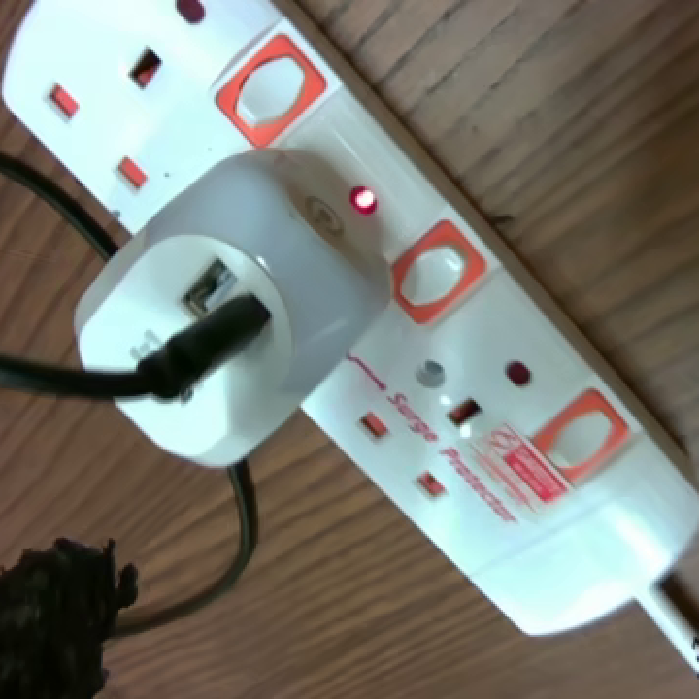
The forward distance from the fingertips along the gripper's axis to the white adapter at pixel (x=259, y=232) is 4 centimeters.
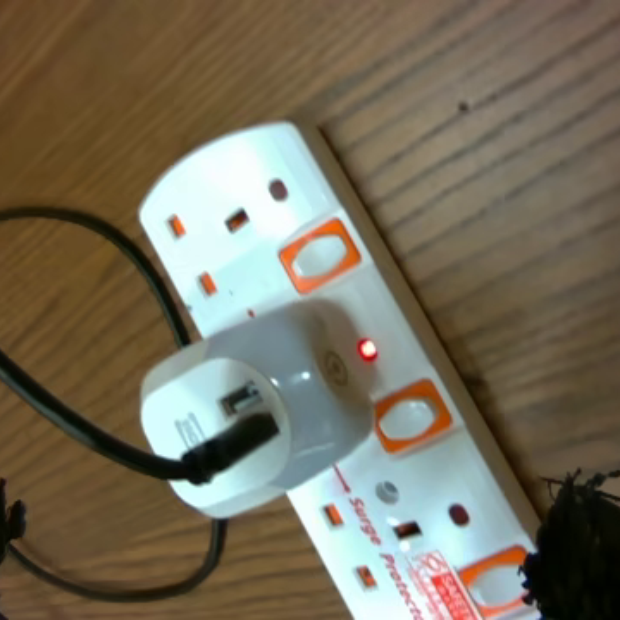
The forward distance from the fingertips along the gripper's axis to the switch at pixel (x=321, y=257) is 9 centimeters.
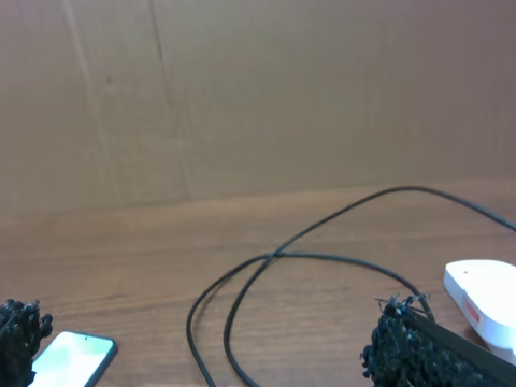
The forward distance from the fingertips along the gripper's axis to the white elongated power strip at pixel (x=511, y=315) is 12 centimeters.
